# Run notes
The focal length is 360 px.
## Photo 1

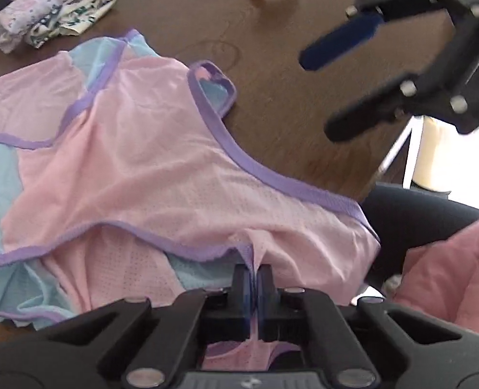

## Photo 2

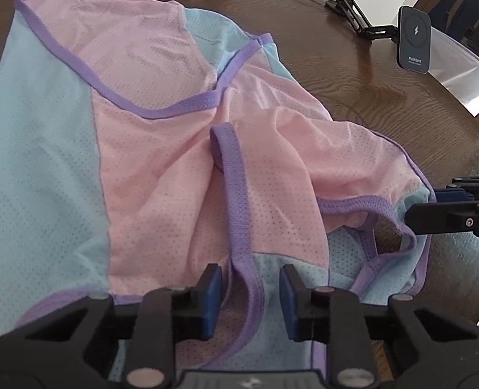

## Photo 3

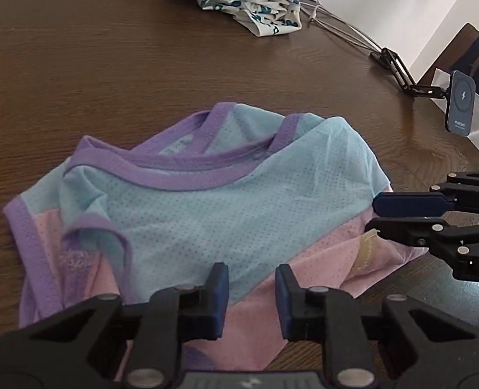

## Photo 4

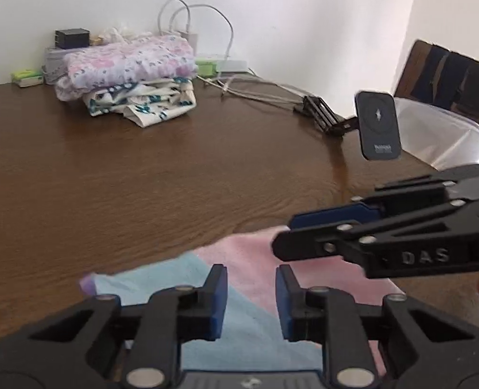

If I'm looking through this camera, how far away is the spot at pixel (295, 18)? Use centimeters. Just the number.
88.9
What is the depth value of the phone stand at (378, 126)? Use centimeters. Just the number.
42.1
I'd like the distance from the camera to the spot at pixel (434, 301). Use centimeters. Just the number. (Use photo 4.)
25.2
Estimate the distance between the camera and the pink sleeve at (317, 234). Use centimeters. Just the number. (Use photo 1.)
19.3
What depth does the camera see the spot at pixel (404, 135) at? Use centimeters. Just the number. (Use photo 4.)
81.6
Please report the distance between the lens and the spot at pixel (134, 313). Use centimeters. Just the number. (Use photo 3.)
9.1
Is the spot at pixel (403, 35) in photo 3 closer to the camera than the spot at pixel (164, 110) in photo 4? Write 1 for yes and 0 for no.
0
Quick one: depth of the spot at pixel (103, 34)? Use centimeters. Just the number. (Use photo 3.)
29.1
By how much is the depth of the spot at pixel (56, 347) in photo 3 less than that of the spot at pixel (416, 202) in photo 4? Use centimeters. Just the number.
14.3
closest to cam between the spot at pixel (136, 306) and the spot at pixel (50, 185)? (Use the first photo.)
spot at pixel (136, 306)
